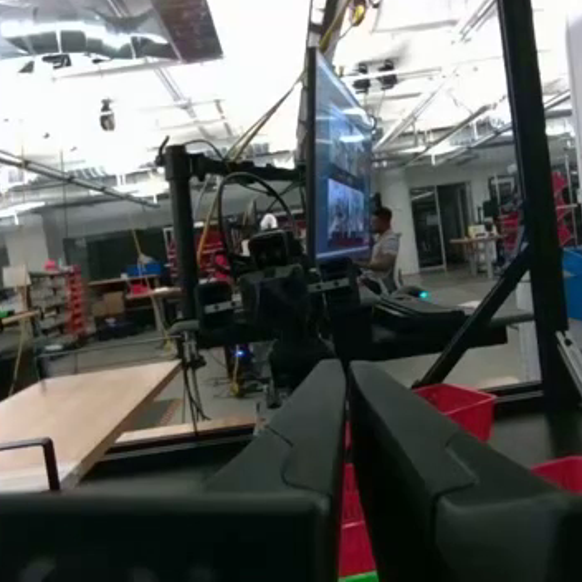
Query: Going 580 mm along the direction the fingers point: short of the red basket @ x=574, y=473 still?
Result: No.
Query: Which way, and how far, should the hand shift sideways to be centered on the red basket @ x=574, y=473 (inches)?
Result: Right 9.1 in.
